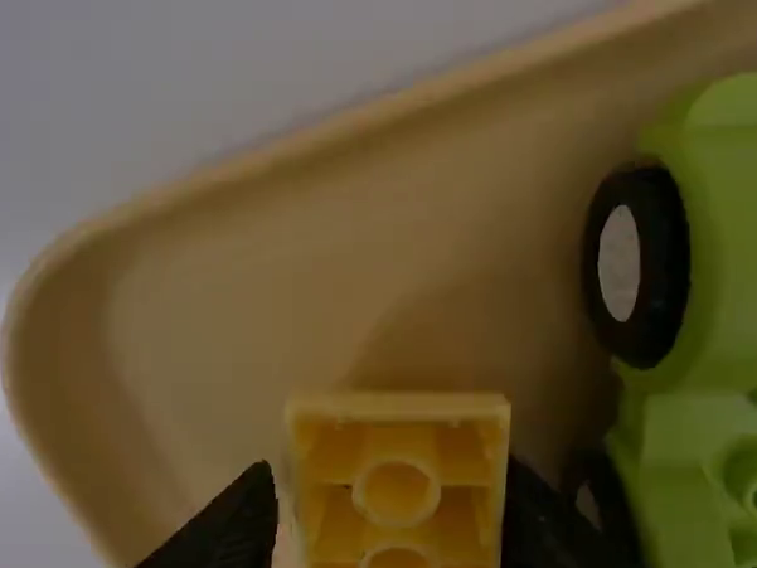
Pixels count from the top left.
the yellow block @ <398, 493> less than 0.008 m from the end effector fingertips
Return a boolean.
false
